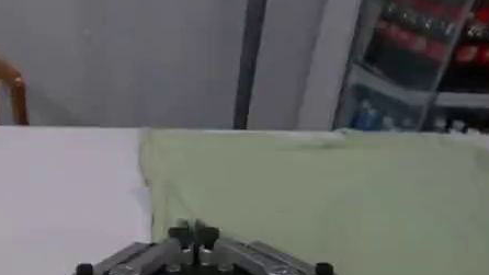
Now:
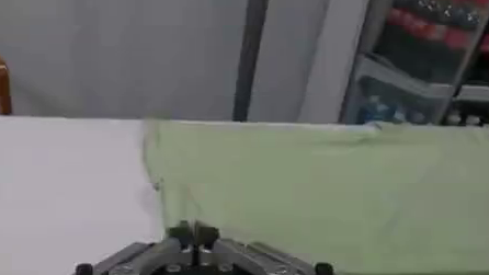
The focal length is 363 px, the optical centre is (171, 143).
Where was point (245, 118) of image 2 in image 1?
[244, 126]
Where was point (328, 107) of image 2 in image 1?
[322, 113]
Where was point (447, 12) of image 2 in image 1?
[427, 25]
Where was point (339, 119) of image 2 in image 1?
[333, 124]
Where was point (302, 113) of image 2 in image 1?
[300, 118]
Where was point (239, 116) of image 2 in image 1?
[239, 124]
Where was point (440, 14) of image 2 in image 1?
[421, 27]
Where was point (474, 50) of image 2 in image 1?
[449, 61]
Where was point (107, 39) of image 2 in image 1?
[115, 51]
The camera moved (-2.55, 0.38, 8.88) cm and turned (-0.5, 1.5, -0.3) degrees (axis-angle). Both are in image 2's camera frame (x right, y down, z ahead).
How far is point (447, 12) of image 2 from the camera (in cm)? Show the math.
In image 1: (427, 25)
Lens distortion: small
Without the rotation = (427, 25) rotated by (0.5, -1.5, 0.3) degrees = (414, 25)
Disparity in x = 414 − 447 = -33 px
Pixels from centre = 414 − 171 = 243 px
Depth = (focal length × move right − pixels from centre × move ahead) ÷ disparity = (363 × (-2.55) − 243 × 8.88) ÷ (-33) = (-925.65 − 2157.84) ÷ (-33) = -3083.49 ÷ (-33) = 93.4 cm
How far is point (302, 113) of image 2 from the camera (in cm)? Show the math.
In image 1: (300, 118)
Lens distortion: small
Without the rotation = (300, 118) rotated by (0.5, -1.5, 0.3) degrees = (290, 116)
Disparity in x = 290 − 302 = -12 px
Pixels from centre = 290 − 171 = 119 px
Depth = (focal length × move right − pixels from centre × move ahead) ÷ disparity = (363 × (-2.55) − 119 × 8.88) ÷ (-12) = (-925.65 − 1056.72) ÷ (-12) = -1982.37 ÷ (-12) = 165.2 cm
